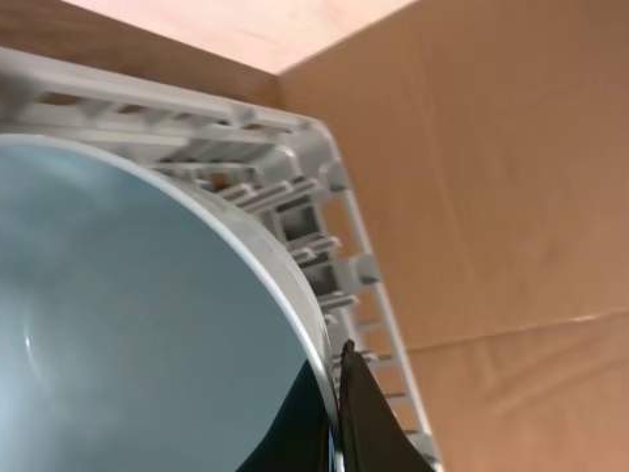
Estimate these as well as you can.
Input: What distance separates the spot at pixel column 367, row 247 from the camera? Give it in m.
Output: 0.416
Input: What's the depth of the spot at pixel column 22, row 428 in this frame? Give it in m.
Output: 0.134
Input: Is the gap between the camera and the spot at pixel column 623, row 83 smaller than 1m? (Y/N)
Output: Y.
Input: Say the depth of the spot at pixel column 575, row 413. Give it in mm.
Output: 492
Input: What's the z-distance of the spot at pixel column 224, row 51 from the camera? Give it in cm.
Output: 46.3
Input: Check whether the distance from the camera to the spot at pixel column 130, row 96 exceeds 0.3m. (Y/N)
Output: N.
